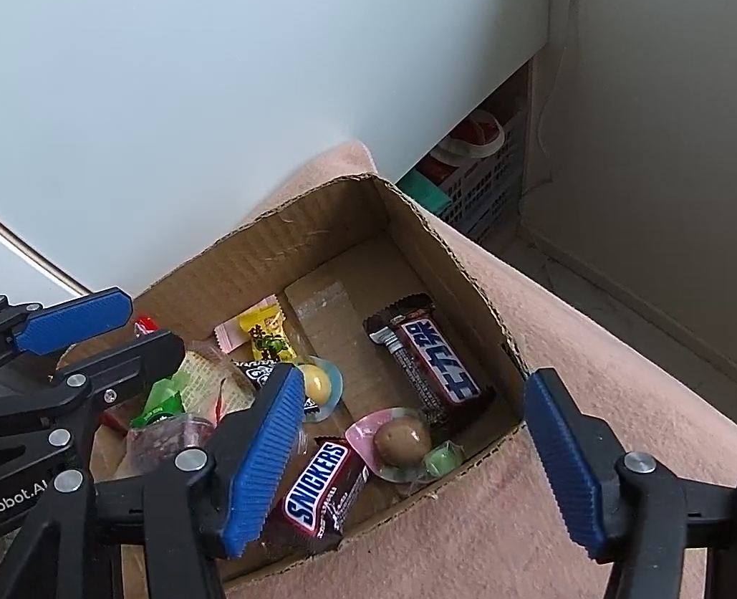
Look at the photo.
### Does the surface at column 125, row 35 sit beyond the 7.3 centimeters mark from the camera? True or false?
true

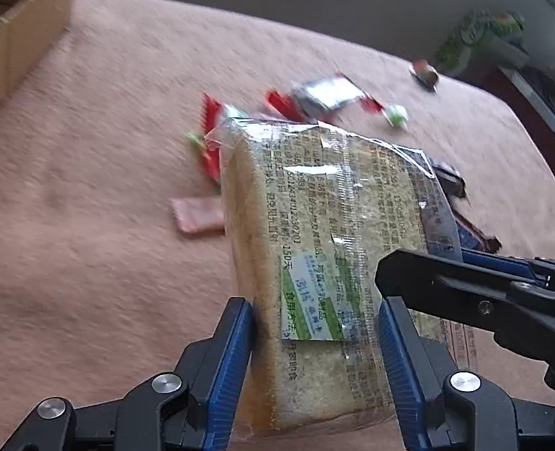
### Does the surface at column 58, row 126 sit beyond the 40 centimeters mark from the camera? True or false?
false

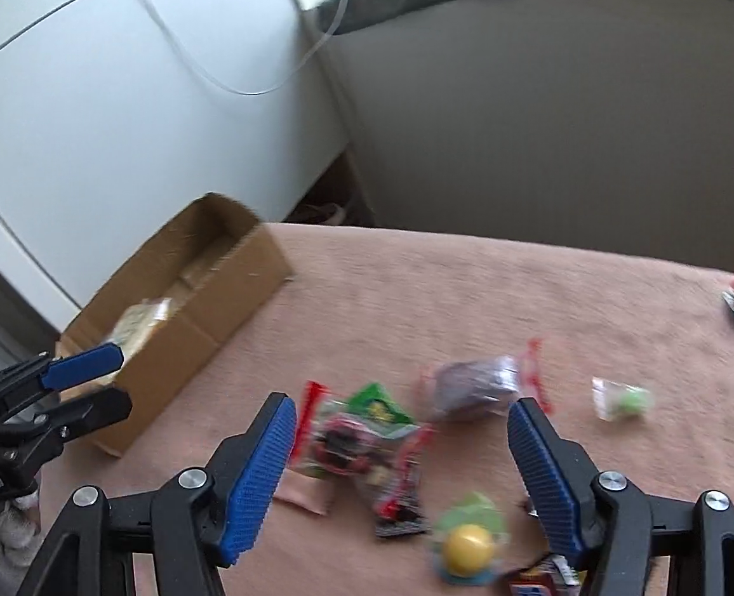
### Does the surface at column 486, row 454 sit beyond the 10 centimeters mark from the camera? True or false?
true

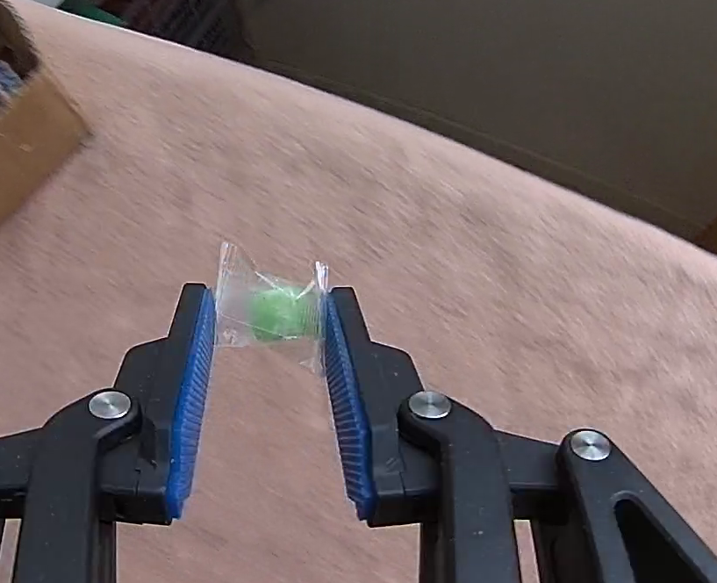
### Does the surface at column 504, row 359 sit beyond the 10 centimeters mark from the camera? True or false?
true

